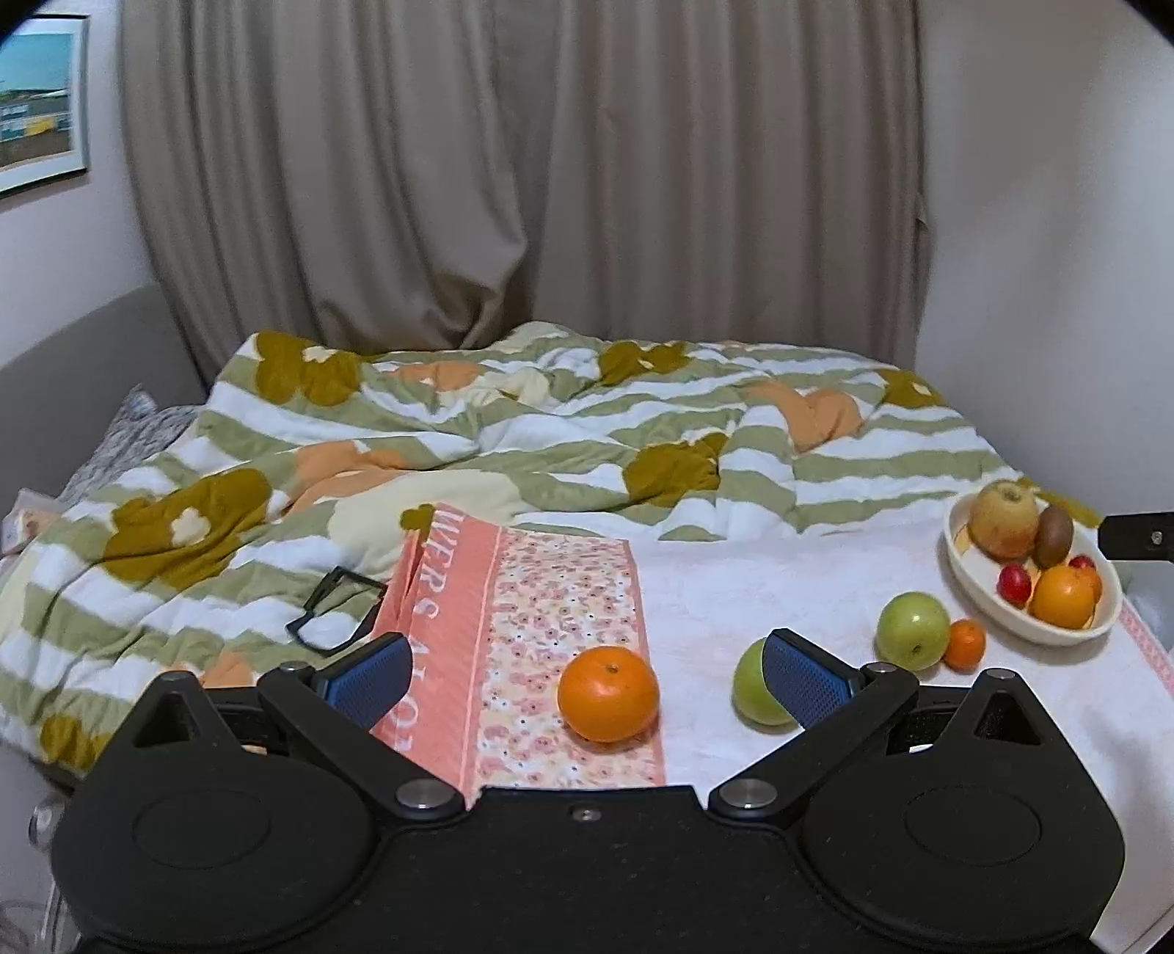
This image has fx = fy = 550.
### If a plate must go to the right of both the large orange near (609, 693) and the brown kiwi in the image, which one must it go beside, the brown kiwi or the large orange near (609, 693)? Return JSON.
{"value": "the brown kiwi"}

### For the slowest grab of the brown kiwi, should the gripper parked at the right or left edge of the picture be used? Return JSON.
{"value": "left"}

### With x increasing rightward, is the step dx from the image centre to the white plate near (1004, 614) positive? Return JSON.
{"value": "yes"}

